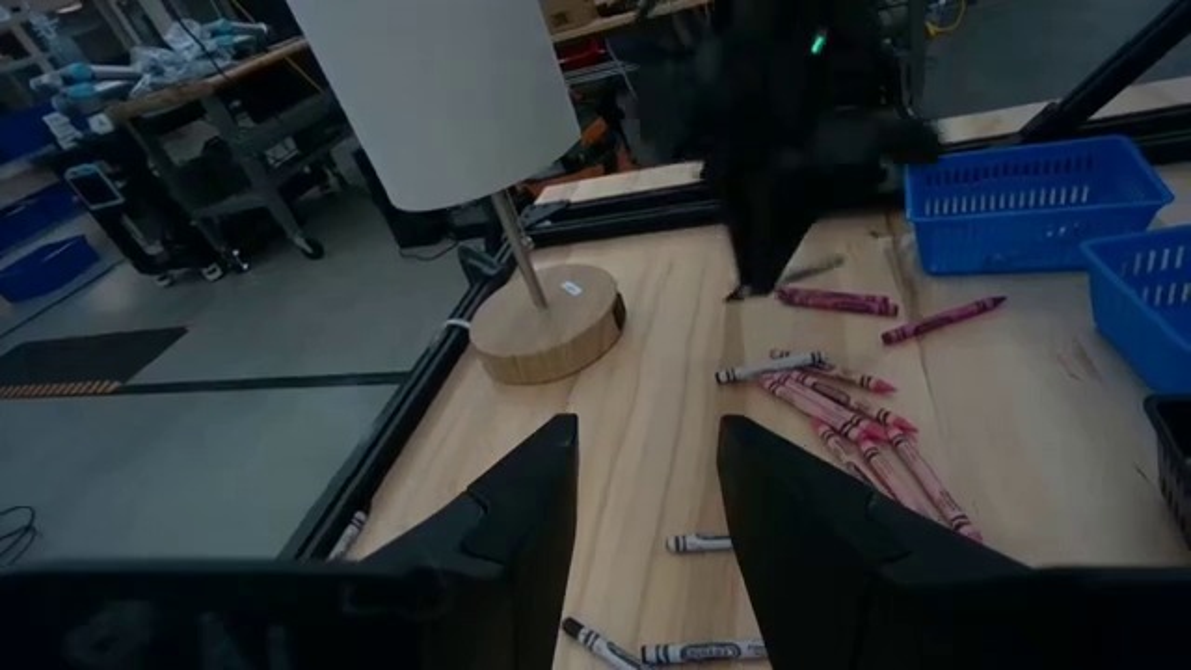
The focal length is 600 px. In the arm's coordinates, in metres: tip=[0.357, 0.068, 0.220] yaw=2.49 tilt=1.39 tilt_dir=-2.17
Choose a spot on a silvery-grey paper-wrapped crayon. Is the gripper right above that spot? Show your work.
Silvery-grey paper-wrapped crayon: pixel (693, 542)
Where the gripper would land: below the picture
Gap right in the picture ≈ -0.012 m
Gap up in the picture ≈ 0.152 m
Picture right, in the arm's axes = (cos(yaw), sin(yaw)) = (cos(2.49), sin(2.49)) = (-0.795, 0.606)
Picture up, in the arm's axes = (-sin(yaw), cos(yaw)) = (-0.606, -0.795)
Move = gap right × picture right + gap up × picture up = -0.012 × (-0.795, 0.606) + 0.152 × (-0.606, -0.795) = (-0.083, -0.128) m
Target = tip + move = (0.357, 0.068) + (-0.083, -0.128) = (0.274, -0.060) m
Distance to move = √((-0.083)² + (-0.128)²) = 0.153 m
Lined up (within 0.02 m)? 0.153 ≥ 0.02, so no
